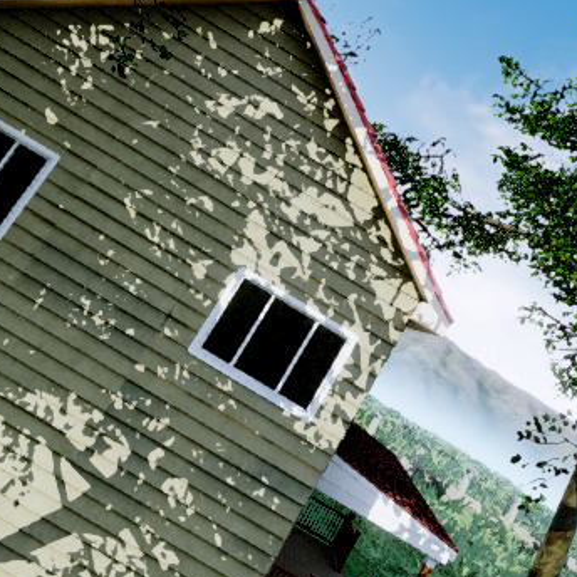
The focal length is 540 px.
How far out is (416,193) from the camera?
3096 cm

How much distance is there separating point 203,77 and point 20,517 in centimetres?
647

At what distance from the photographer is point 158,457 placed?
789 cm

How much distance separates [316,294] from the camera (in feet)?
25.9

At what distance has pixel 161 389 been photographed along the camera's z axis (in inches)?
311

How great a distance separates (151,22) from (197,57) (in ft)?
2.83

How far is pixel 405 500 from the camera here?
1050cm

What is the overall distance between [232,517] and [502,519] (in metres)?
29.7

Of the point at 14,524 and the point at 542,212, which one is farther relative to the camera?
the point at 542,212

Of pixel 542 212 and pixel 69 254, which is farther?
pixel 542 212

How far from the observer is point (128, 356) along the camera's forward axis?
792 cm

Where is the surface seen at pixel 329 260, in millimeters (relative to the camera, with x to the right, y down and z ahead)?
(628, -437, 7902)

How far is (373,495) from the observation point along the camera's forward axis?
986 centimetres

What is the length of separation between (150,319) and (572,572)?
109 ft

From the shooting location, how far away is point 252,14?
7957mm

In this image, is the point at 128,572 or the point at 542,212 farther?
the point at 542,212

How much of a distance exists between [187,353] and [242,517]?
235 centimetres

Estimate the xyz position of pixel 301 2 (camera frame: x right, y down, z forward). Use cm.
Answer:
(19, -432, 767)

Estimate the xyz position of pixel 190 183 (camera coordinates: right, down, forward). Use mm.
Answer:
(-1407, -1569, 7948)

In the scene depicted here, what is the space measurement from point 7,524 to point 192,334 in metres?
3.30

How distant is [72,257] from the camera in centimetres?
795
